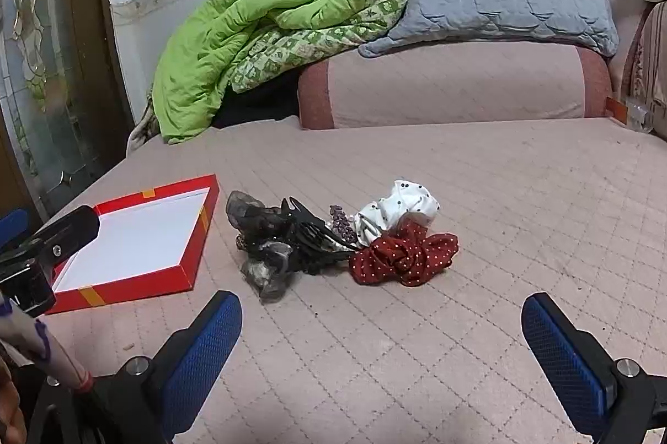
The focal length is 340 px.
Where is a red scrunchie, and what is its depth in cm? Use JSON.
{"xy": [407, 254], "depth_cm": 29.3}
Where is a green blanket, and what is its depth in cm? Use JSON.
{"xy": [288, 13], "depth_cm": 77.6}
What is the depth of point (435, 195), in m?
0.46
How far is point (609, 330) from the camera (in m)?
0.22
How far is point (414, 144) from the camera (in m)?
0.64
